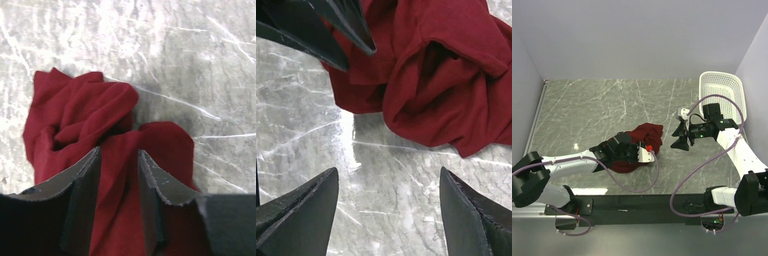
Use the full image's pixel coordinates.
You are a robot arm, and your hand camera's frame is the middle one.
Question: Forward gap along the gripper's pointing direction between gripper tips and the t-shirt at x=467, y=68? In centimetres, please. Just the number.
Answer: 14.8

Question: Lateral offset, tool tip to the t-shirt at x=467, y=68? In centimetres, please.
Answer: right by 7.4

